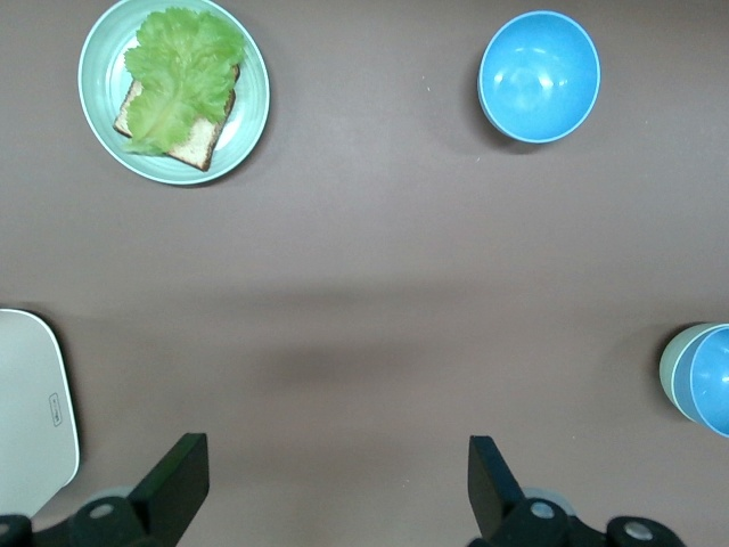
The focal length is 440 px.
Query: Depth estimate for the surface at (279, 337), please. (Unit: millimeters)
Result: 548 mm
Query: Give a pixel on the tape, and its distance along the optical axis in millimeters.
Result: not in this picture
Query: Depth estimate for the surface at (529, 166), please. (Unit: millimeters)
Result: 536 mm
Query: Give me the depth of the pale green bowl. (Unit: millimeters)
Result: 550 mm
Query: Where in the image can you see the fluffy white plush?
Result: not in the image
